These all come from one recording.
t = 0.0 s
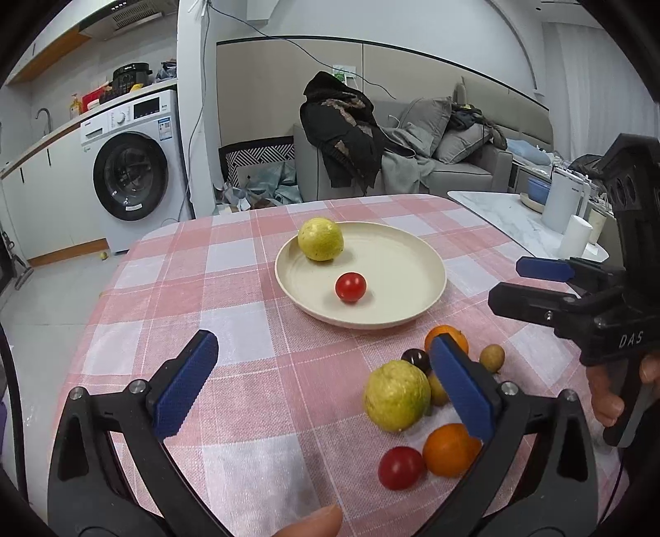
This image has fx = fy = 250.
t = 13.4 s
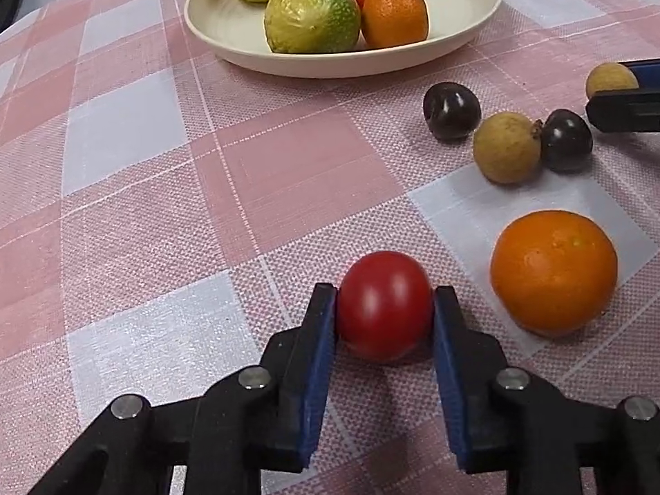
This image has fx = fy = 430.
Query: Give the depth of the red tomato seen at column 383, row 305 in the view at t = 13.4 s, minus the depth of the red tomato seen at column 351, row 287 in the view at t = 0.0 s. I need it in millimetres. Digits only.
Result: -142
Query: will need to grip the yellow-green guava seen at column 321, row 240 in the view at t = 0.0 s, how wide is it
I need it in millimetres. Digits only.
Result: 56
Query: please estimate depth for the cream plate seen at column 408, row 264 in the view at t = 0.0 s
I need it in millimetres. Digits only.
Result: 318
